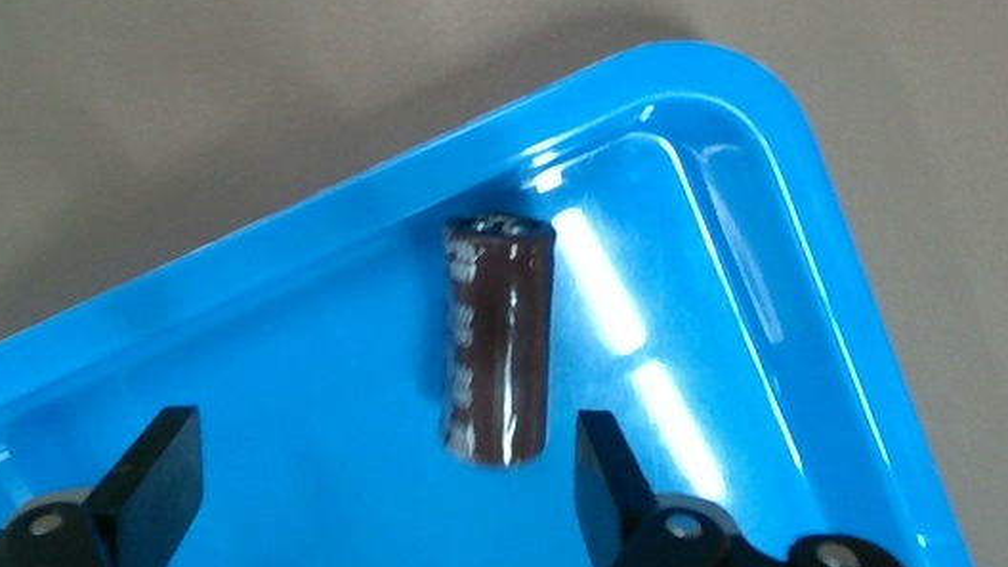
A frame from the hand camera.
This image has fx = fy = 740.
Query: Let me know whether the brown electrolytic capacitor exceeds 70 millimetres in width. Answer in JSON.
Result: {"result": false}
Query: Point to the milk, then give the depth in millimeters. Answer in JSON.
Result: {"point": null, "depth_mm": null}
